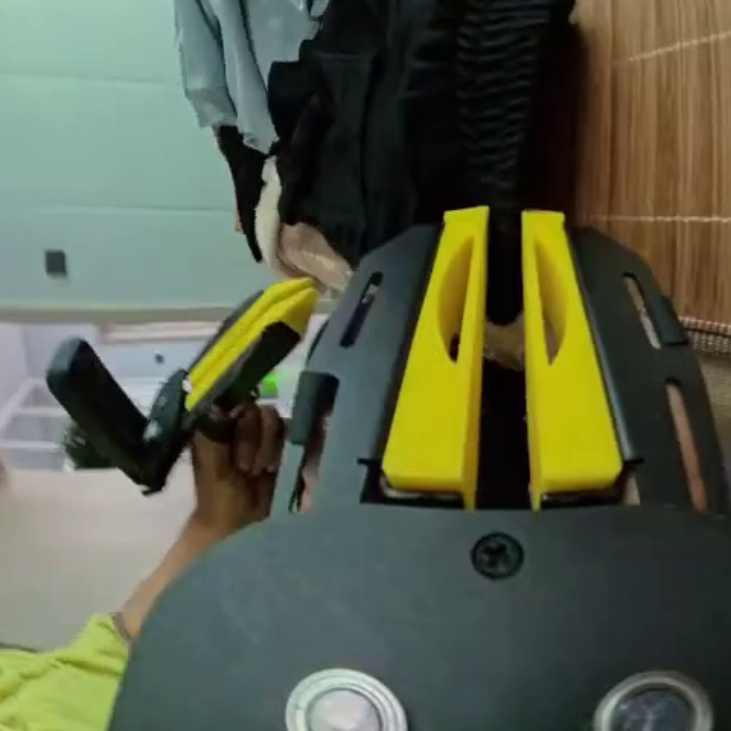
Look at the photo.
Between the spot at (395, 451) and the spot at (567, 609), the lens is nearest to the spot at (567, 609).
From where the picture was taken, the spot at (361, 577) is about 56 mm away.
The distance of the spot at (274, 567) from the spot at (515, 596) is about 32 mm.
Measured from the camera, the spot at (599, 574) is 47 mm away.
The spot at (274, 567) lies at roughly 60 mm from the camera.
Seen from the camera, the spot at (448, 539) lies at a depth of 56 mm.
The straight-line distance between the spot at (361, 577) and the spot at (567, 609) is 26 mm.
